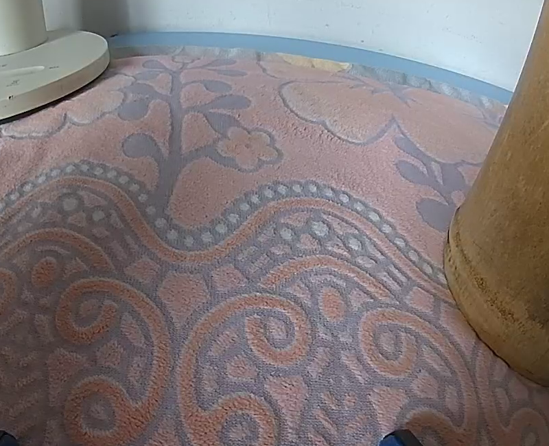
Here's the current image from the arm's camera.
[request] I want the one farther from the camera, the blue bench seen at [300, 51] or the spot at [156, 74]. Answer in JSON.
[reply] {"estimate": "blue bench seen at [300, 51]"}
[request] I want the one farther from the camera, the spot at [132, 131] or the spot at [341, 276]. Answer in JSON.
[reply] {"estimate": "spot at [132, 131]"}
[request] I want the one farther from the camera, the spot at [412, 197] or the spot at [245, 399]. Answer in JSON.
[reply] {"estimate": "spot at [412, 197]"}
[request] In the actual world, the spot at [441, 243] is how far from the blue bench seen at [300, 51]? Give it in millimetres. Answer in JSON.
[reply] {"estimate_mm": 216}
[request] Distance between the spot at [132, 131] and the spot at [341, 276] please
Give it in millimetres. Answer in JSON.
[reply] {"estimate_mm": 121}
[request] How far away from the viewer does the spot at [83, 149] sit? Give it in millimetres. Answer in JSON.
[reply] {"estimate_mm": 181}
